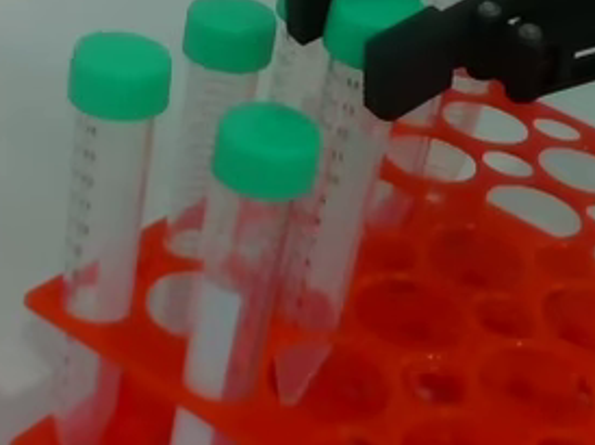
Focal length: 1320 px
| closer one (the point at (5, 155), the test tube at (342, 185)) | test tube at (342, 185) |
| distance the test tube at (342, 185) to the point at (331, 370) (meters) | 0.045 |
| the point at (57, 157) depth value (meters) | 0.453 |
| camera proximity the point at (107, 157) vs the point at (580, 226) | point at (107, 157) |
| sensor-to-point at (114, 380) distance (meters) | 0.316 |
